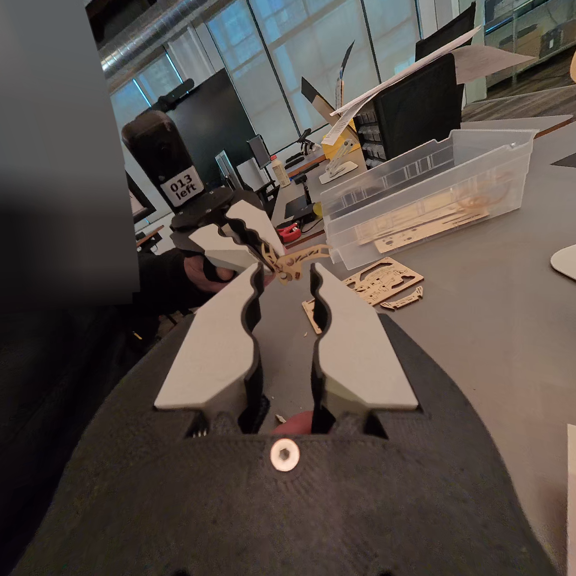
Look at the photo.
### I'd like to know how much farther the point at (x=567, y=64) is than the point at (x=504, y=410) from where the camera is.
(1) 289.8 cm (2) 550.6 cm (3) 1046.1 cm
1

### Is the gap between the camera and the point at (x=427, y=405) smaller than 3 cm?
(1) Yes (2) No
2

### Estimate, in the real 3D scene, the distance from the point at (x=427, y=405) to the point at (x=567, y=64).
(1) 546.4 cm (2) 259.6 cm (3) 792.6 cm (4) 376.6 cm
1

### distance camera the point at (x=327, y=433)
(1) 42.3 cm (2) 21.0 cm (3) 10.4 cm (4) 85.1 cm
2

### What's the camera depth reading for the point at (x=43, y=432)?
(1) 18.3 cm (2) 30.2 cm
1

